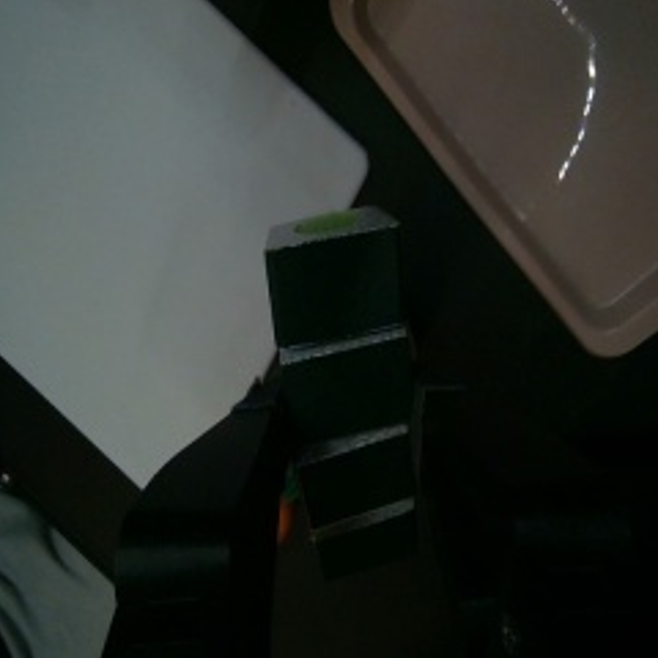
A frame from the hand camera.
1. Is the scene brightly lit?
No, it's quite dark.
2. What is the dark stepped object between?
The dark stepped object is between the two gripper fingers.
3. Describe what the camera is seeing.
In a dimly lit view, a dark stepped object with lighter edges and a green spot on its end sits between the dark gripper fingers. Behind it on a dark surface are a flat pale panel to the left and a pinkish-brown tray with rounded corners to the right.
4. State how much farther from the camera the surface at (26,366) is than the pink tray @ (478,124). (in cm) Digits only.
12.5
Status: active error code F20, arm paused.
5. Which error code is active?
The active error code is F20.
6. The surface at (566,324) is how far from the camera, in cm? Digits only.
24.2
7. Q: distance between the surface at (26,366) and the pink tray @ (478,124), in cm? Digits only.
36.9
